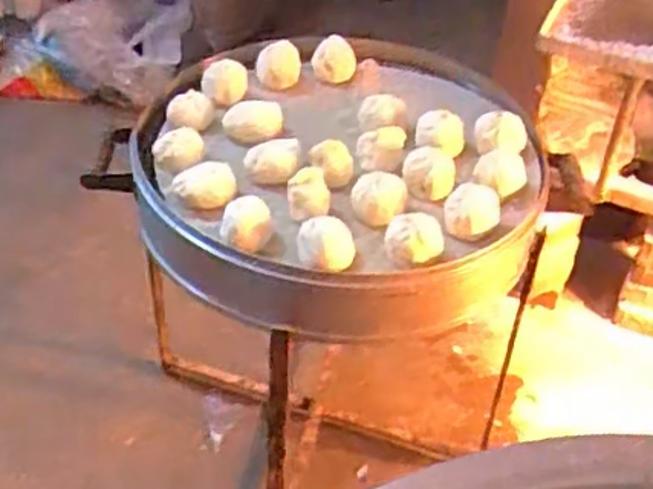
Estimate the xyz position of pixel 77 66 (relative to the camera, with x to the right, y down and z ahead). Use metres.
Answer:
(-0.639, -0.456, 2.210)

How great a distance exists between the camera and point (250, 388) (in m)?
1.548

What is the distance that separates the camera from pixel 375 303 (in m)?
1.015

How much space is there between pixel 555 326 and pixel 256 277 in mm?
1040

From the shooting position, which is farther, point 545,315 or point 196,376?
point 545,315

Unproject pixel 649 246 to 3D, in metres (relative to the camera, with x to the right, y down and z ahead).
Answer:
(0.654, 0.005, 1.747)

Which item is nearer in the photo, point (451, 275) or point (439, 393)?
point (451, 275)

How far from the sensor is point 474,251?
1.062 meters

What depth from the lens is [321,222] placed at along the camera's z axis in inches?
39.86

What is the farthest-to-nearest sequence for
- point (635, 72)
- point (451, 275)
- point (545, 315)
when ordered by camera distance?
1. point (545, 315)
2. point (635, 72)
3. point (451, 275)

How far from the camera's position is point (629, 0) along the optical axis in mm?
1477

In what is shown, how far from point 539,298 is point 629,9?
25.14 inches

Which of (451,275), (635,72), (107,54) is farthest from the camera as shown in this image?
(107,54)

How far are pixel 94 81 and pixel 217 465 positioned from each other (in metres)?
1.137

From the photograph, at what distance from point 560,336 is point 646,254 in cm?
26.3

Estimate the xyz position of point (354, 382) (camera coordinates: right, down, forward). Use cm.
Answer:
(5.3, 26.8, 166.9)

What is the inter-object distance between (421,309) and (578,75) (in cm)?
79.5

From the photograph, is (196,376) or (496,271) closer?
(496,271)

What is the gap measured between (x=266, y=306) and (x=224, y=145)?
287 millimetres

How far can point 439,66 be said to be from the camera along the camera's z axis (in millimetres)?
1470

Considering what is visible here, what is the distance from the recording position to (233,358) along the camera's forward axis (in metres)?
1.539

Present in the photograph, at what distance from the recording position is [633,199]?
1697 mm

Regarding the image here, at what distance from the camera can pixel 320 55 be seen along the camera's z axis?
1.335 m
